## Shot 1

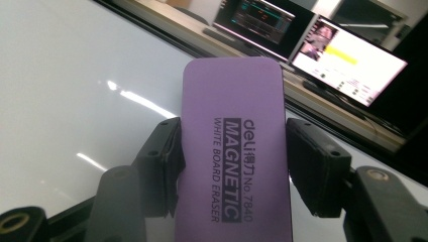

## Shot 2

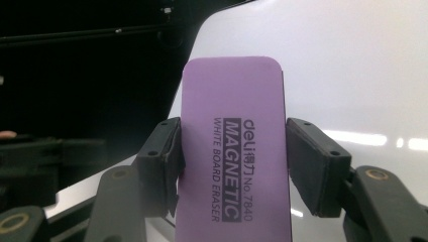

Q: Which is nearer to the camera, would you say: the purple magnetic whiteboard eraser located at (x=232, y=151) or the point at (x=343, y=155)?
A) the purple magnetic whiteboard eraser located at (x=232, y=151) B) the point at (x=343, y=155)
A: B)
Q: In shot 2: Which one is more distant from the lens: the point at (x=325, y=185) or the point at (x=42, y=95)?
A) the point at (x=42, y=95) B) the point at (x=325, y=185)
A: A)
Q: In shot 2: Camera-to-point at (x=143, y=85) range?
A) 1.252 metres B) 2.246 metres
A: A)
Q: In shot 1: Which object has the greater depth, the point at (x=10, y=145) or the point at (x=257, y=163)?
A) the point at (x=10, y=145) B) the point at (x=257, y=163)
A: A)
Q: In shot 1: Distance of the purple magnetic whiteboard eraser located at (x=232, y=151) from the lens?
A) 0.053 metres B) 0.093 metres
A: B)
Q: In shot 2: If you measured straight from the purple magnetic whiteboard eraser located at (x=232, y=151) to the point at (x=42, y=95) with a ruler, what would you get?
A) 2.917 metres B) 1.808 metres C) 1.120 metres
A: C)
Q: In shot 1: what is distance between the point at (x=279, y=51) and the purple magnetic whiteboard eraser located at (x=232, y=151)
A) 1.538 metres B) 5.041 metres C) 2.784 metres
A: A)
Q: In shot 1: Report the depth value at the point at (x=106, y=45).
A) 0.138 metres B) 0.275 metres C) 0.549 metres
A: A)
